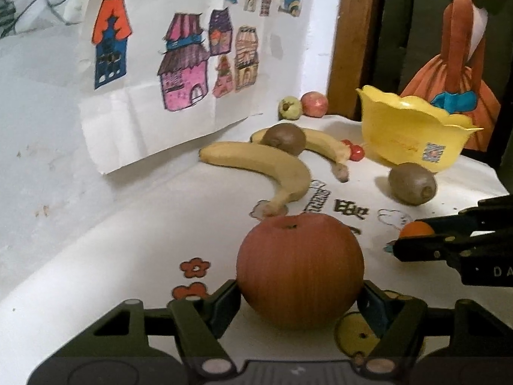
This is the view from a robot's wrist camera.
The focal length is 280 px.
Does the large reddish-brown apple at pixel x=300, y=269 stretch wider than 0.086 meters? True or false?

False

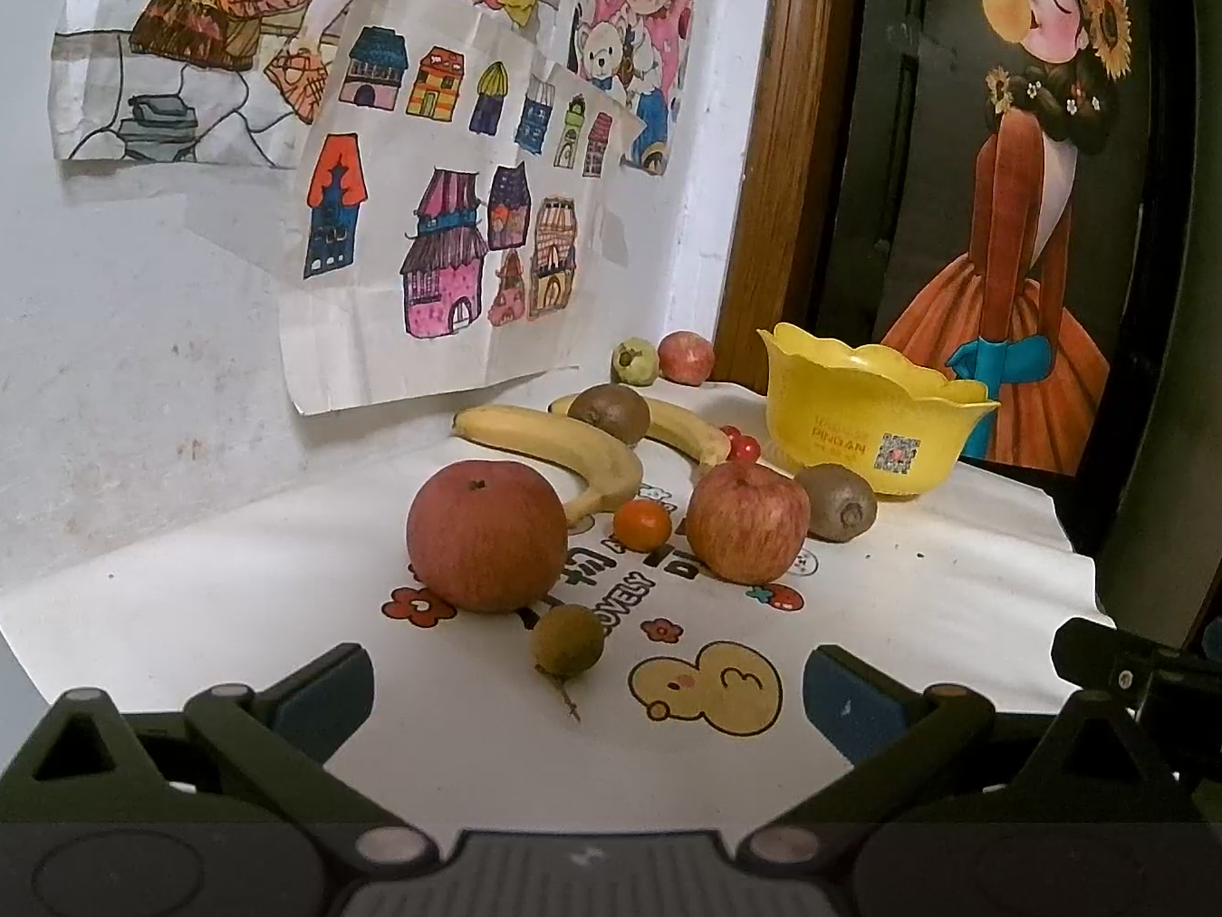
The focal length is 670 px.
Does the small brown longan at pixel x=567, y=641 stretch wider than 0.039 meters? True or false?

False

